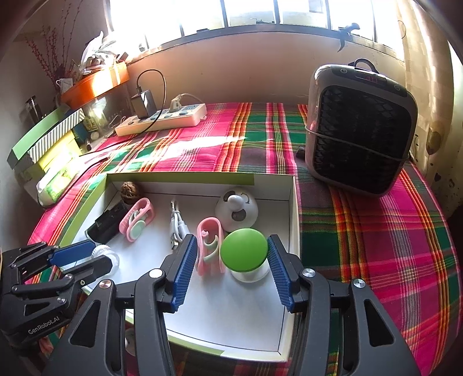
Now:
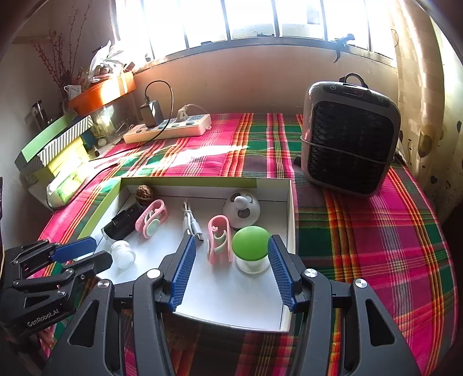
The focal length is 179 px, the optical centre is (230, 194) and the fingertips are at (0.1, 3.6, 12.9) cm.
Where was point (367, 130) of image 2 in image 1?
[382, 121]
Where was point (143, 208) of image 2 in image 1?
[127, 208]
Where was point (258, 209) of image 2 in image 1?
[256, 210]
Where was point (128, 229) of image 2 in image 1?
[112, 231]
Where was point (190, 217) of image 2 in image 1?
[178, 218]
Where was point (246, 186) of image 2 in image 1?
[242, 183]
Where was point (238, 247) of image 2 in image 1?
[231, 254]
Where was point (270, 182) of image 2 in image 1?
[269, 178]
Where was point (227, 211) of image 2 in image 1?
[219, 212]
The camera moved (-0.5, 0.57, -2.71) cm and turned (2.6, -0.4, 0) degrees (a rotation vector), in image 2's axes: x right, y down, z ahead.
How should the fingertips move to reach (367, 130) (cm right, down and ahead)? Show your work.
Match in image 1: (382, 121)
Lens distortion: too large to triangulate
Depth by eye ≈ 13.0 cm
Right of the camera ≈ 13.8 cm
Down from the camera ≈ -6.4 cm
Offset = (right, down, depth) − fingertips = (13.8, -6.4, 13.0) − (0.1, 3.6, 12.9) = (13.7, -10.0, 0.1) cm
Between the fingers? no
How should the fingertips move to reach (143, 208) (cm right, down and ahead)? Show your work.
Match in image 1: (127, 208)
Lens distortion: too large to triangulate
Depth by eye ≈ 21.2 cm
Right of the camera ≈ -11.3 cm
Down from the camera ≈ 1.9 cm
Offset = (right, down, depth) − fingertips = (-11.3, 1.9, 21.2) − (0.1, 3.6, 12.9) = (-11.4, -1.7, 8.3) cm
Between the fingers? no
